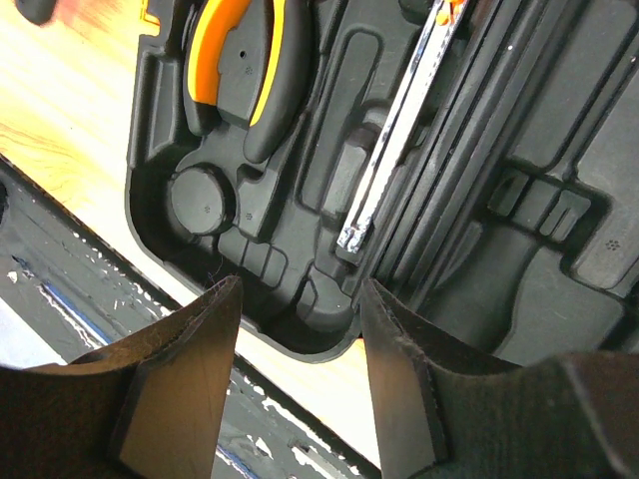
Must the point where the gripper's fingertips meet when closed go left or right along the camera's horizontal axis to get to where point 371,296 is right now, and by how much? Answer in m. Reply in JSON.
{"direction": "right", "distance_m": 0.024}

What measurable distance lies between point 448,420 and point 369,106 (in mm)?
127

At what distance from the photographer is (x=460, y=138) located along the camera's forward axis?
128 millimetres

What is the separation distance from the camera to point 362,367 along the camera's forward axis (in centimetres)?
20.1

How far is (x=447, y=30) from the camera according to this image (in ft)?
0.42

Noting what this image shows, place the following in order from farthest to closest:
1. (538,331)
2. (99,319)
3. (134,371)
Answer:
1. (99,319)
2. (538,331)
3. (134,371)

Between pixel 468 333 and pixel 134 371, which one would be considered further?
pixel 468 333

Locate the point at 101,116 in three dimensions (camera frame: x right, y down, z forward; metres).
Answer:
(-0.138, -0.077, 0.247)

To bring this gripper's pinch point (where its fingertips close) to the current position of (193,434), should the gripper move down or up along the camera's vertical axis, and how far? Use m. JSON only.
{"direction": "down", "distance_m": 0.028}

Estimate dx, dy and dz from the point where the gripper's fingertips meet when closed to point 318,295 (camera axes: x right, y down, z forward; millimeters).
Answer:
(7, 10, 46)

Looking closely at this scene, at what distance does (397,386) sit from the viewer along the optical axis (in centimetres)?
8.4

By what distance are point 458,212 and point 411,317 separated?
0.160 ft

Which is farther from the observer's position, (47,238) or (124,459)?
(47,238)

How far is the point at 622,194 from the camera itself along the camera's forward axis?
0.383 ft

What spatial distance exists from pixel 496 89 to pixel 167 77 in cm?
14.2

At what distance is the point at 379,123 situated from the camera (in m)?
0.15

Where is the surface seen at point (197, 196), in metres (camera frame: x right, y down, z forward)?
(-0.061, -0.021, 0.199)

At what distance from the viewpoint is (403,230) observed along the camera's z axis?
0.465ft

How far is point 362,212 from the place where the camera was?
0.15m

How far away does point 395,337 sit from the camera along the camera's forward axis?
89 mm

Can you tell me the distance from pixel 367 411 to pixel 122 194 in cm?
20.3

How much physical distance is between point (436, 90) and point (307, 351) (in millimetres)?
122

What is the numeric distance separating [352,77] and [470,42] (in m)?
0.05

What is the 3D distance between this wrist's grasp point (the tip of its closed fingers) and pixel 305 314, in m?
0.05

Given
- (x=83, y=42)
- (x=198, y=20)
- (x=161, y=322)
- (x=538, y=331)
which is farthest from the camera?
(x=83, y=42)

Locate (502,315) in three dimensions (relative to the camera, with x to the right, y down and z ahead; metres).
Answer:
(0.070, 0.030, 0.145)

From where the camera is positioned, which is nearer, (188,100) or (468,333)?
(468,333)
